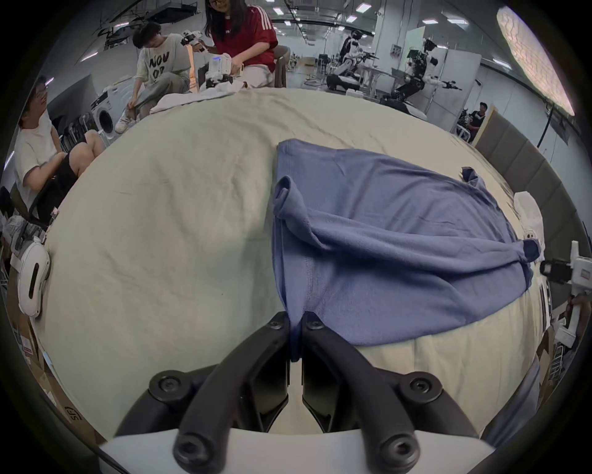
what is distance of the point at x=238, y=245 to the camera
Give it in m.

0.169 m.

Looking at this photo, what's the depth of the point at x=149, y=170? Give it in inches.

9.4 in, roughly.

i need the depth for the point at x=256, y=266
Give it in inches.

The camera is 6.3 in from the point at x=256, y=266.

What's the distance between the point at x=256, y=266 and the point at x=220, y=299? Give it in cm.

My estimate is 4.6 cm.

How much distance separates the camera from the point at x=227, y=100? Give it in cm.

It's 48.9 cm away.

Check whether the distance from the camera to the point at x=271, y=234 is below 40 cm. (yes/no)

Yes.

